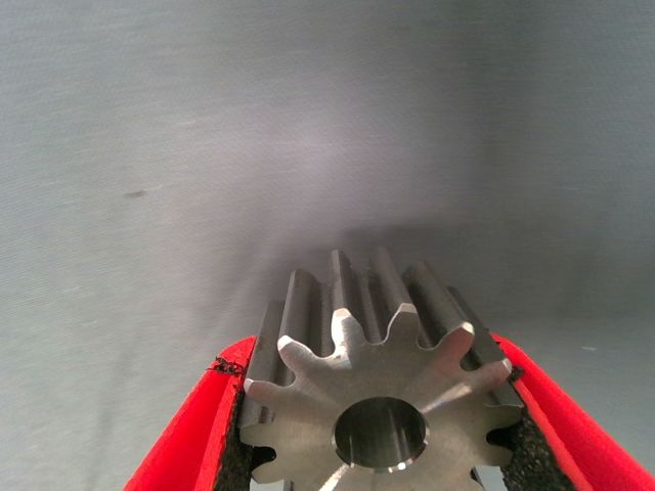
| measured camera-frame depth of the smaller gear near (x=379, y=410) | 78 mm |
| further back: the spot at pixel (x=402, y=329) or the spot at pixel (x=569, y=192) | the spot at pixel (x=569, y=192) |
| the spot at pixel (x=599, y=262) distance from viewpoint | 122 mm |
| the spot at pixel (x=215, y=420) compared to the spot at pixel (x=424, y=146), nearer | the spot at pixel (x=215, y=420) |
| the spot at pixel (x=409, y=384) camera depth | 68 mm |
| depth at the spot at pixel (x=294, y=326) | 70 mm |
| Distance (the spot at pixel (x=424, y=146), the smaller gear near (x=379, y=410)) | 64 mm |
